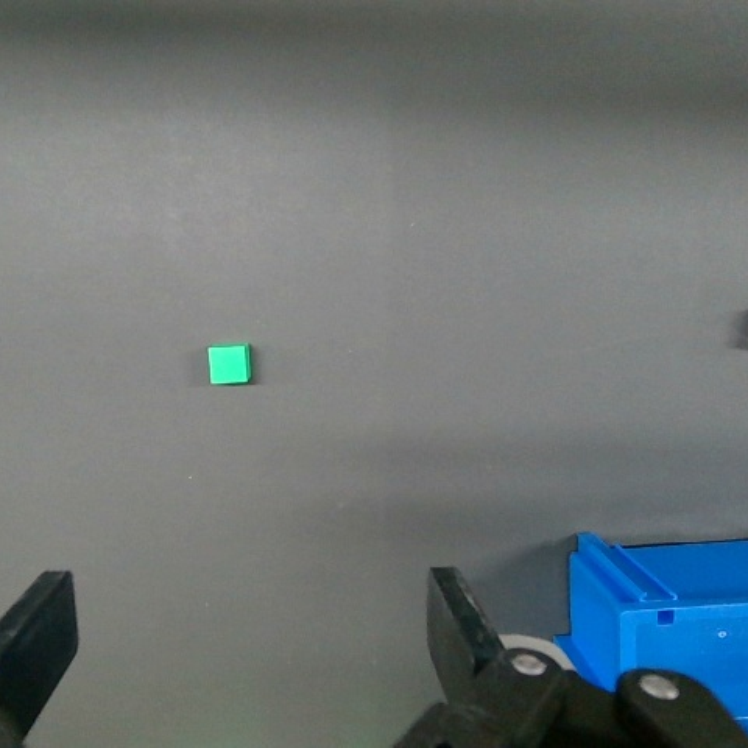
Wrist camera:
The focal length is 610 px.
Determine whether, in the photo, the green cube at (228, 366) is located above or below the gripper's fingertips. Above.
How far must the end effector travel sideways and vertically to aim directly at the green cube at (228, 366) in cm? left: 5.1 and up: 3.9
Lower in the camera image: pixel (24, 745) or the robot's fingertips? Pixel (24, 745).
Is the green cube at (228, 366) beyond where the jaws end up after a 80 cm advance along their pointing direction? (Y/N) N.
